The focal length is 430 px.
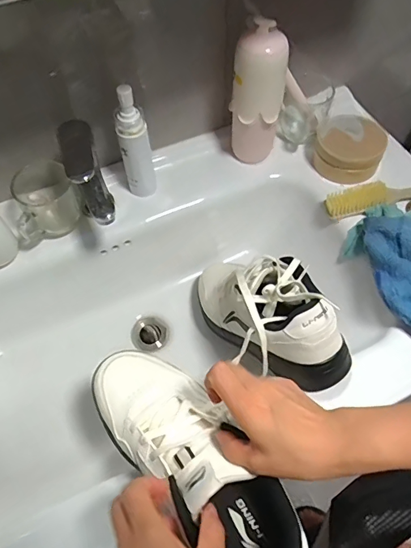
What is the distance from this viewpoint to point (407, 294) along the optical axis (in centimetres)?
54.4

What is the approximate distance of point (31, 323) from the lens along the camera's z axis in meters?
0.634

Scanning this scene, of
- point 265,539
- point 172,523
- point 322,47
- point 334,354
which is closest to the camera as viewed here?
point 172,523

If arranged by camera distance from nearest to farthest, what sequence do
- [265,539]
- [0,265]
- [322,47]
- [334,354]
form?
[265,539]
[334,354]
[0,265]
[322,47]

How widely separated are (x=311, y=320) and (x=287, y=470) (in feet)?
0.584

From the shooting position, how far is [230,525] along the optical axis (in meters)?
0.411

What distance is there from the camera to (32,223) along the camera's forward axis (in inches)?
23.92

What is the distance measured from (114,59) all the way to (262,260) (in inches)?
23.94

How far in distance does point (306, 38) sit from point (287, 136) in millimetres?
362

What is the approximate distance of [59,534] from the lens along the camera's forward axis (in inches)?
17.72

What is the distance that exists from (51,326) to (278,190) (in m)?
0.413

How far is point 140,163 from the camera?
628 mm

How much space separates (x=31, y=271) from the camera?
0.631 m

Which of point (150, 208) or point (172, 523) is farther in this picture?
point (150, 208)

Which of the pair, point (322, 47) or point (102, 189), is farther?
point (322, 47)

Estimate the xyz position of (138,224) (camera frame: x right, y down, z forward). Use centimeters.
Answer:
(-10.4, -7.7, 66.7)

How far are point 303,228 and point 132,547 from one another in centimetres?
51.2

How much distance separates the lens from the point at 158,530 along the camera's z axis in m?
0.311

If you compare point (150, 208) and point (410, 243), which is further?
point (150, 208)

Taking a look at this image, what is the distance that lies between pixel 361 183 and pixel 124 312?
41.1 centimetres

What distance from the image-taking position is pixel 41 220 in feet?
2.094

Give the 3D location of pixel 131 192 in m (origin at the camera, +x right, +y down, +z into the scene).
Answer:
(-0.117, -0.128, 0.675)

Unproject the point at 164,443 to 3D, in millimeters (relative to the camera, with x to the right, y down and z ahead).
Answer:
(-38, 159, 404)
